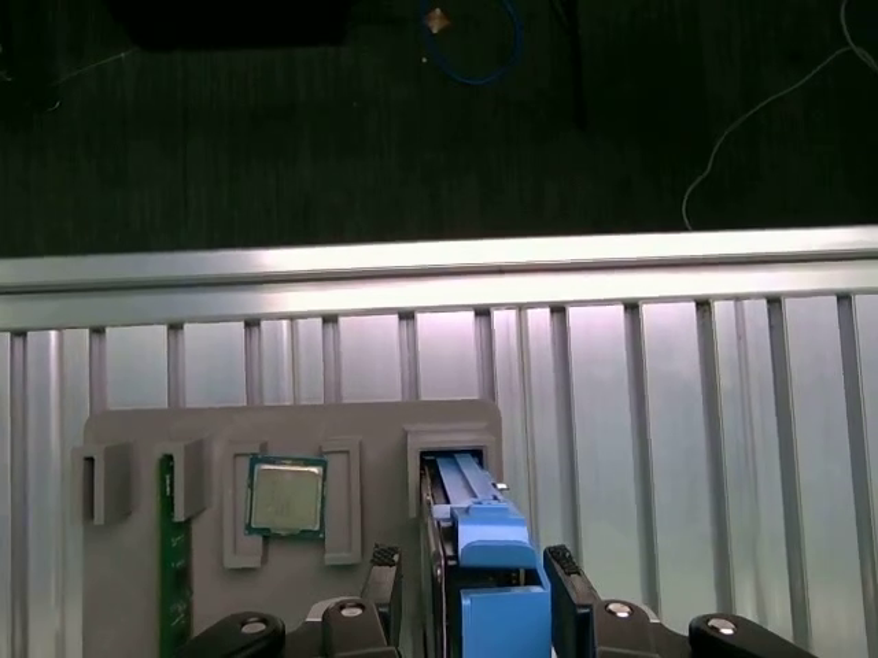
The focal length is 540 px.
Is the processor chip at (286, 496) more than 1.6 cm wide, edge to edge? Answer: Yes
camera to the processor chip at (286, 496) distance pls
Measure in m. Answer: The depth is 0.257 m.
